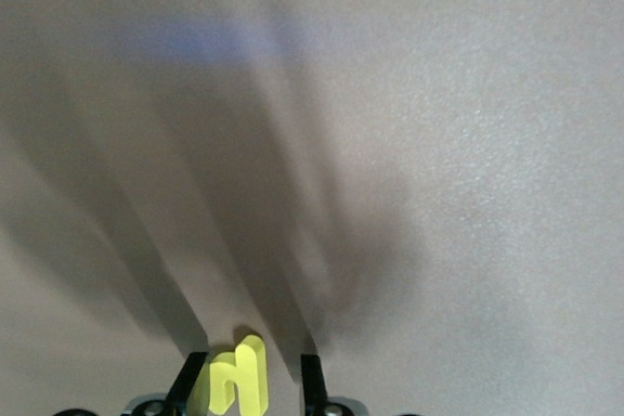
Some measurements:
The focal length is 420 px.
- end effector lateral offset to the small yellow foam letter: 4 mm left
- the small yellow foam letter height off gripper centerline, wrist view: 14 mm up
